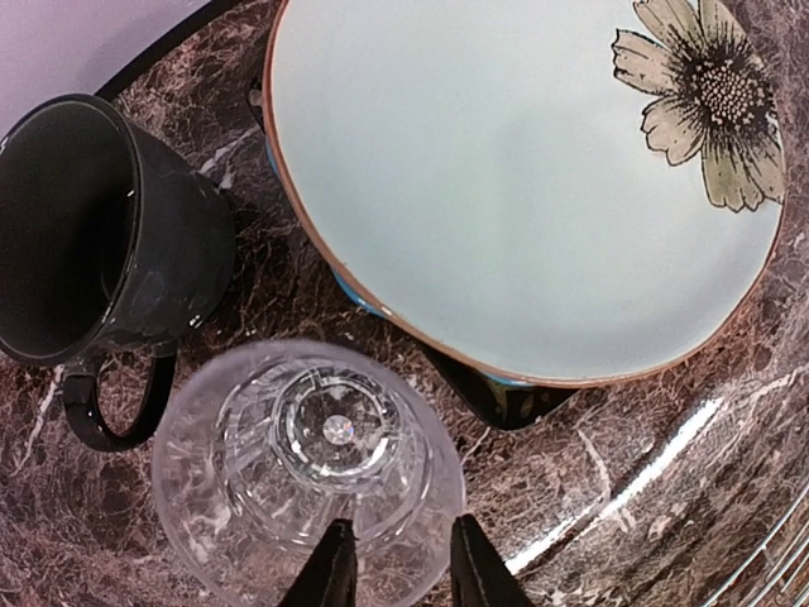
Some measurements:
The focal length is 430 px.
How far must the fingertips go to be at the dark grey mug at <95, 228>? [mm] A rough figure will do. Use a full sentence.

The straight-line distance between the gripper tips and the dark grey mug at <95, 228> is 190 mm.

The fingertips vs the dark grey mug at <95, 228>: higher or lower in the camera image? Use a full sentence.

The fingertips are lower in the camera image.

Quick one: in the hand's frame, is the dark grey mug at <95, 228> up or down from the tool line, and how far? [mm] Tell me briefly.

Move 51 mm up.

